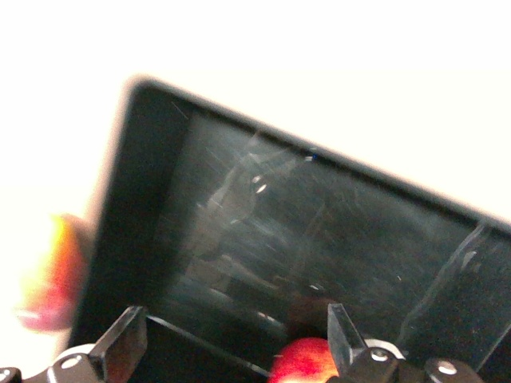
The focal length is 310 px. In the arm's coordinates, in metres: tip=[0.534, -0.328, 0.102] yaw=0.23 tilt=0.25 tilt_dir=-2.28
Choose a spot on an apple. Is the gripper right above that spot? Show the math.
Apple: at (307, 361)
Going straight down, the gripper lands at: (271, 236)
Gap right in the image ~ 0.036 m
Gap up in the image ~ -0.084 m
Image right, in the arm's axes = (cos(yaw), sin(yaw)) = (cos(0.23), sin(0.23)) = (0.974, 0.228)
Image up, in the arm's axes = (-sin(yaw), cos(yaw)) = (-0.228, 0.974)
Move = gap right * image right + gap up * image up = 0.036 * (0.974, 0.228) + (-0.084) * (-0.228, 0.974) = (0.054, -0.074) m
Goal = tip + move = (0.534, -0.328) + (0.054, -0.074) = (0.588, -0.402) m
Distance to move = sqrt(0.054**2 + (-0.074)**2) = 0.092 m
Lined up (within 0.02 m)? 0.092 >= 0.02, so no
